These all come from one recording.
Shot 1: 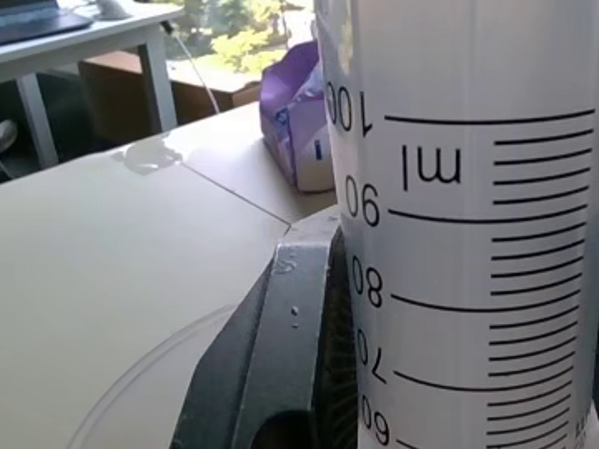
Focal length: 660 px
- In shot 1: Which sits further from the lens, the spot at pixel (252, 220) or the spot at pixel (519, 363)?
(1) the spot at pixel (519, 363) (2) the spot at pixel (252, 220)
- 2
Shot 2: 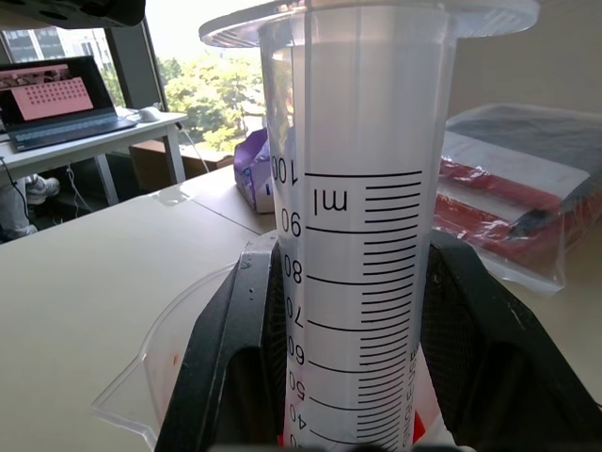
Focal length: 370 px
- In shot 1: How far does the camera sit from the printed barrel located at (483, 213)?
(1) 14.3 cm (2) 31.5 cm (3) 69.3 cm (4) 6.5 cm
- 4
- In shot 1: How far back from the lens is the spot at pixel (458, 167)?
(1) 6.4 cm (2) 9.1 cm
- 1
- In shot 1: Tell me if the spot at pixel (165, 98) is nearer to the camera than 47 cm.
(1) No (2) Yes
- 1
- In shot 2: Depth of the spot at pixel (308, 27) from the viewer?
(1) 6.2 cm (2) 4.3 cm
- 1
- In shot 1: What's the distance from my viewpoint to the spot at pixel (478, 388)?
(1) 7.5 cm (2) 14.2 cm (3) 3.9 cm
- 1
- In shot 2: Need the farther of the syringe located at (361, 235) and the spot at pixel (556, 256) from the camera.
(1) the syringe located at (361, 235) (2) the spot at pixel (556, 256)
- 2
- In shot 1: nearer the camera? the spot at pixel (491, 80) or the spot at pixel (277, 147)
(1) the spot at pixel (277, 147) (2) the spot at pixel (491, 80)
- 2
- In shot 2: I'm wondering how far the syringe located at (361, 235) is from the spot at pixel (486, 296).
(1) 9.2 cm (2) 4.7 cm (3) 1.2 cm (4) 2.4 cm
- 4
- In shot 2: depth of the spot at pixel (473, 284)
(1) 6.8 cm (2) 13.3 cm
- 1
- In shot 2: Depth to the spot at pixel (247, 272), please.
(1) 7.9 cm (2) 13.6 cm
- 1
